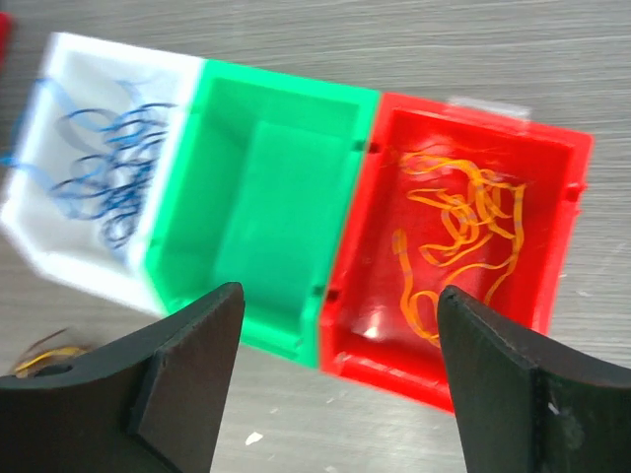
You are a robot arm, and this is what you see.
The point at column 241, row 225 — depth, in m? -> ~0.347 meters
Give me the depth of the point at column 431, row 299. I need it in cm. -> ~30.0 centimeters
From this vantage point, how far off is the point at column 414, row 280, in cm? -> ~30.6 centimeters
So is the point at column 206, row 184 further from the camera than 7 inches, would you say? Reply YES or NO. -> YES
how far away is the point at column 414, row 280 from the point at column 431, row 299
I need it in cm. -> ~1.8 centimeters
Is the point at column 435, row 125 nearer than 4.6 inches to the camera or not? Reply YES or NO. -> NO
